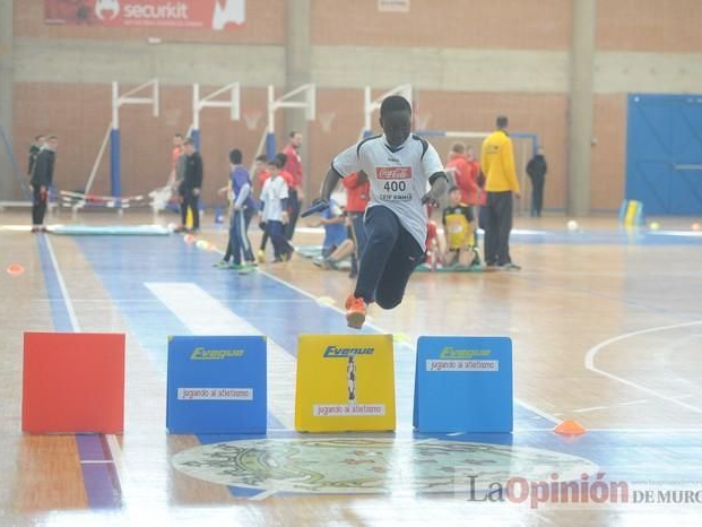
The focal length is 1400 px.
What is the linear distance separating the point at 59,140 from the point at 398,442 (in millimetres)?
34031

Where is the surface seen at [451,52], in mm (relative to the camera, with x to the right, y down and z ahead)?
(3136, -6571, 43775)

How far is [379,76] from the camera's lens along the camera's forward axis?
43.2 meters

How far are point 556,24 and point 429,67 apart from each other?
4417 mm

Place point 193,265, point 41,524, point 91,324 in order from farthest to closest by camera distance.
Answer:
point 193,265, point 91,324, point 41,524

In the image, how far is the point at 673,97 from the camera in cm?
4523

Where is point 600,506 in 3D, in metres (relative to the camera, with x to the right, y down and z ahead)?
(1.29, 1.25, 7.23)

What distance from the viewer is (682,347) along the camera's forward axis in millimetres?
13783

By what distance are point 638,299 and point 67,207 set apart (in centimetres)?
2576

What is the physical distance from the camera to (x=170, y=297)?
17.6 meters

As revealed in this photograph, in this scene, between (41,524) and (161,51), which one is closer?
(41,524)

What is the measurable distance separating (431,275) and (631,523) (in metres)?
14.8

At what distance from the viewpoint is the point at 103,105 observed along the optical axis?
4155 centimetres

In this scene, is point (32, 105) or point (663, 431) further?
point (32, 105)

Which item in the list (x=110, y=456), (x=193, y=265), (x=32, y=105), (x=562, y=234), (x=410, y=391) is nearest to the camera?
(x=110, y=456)

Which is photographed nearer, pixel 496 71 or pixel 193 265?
pixel 193 265

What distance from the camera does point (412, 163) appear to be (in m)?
10.0

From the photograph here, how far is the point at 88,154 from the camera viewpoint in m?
41.5

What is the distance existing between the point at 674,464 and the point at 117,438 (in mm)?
3426

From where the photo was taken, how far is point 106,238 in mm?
29167

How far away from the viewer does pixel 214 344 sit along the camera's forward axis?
903 cm

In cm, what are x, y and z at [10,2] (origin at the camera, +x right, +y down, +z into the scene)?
(-988, -757, 4080)

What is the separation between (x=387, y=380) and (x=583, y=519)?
2510 mm
